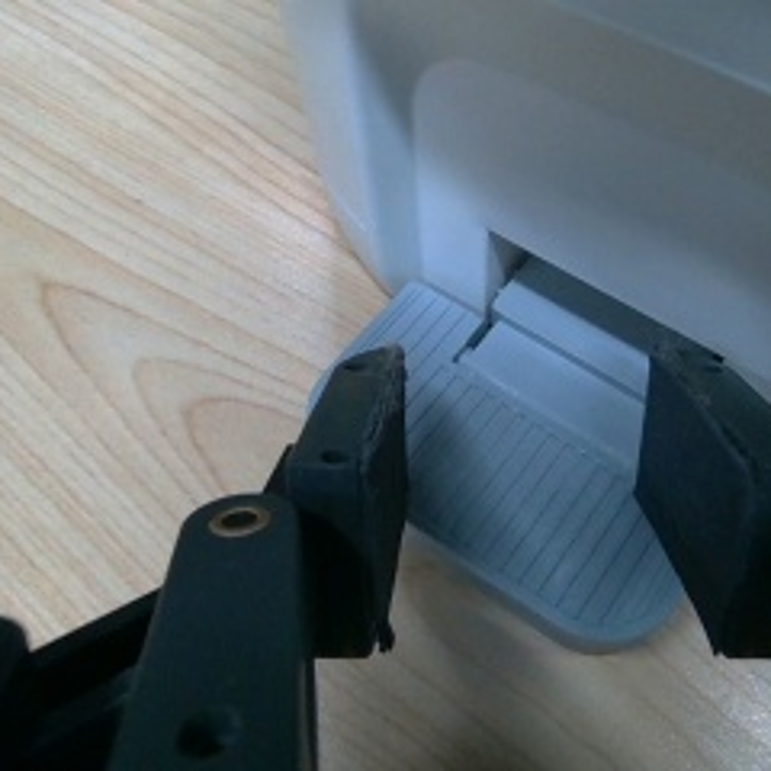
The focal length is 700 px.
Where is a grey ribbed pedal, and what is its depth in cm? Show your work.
Position in the image: (528, 509)
Opposite edges: (363, 334), (650, 628)
Size in pixels = √((650 - 363)² + (628 - 334)²) = 411 px
True size ≈ 6.7 cm
Depth = focal length · true size / size in pixels = 700 · 6.7 / 411 = 11.4 cm
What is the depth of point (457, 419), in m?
0.119
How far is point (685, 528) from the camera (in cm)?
8.4
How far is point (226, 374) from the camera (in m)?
0.133
